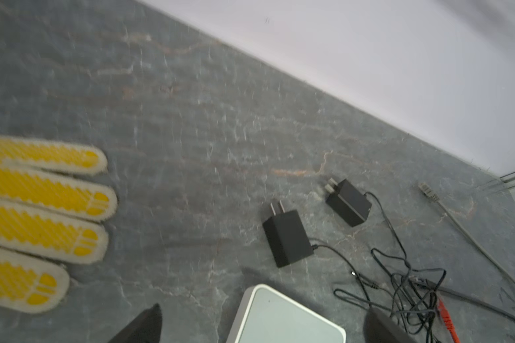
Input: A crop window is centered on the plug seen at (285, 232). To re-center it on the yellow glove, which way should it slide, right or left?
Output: left
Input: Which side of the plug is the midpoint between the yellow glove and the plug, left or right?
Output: left
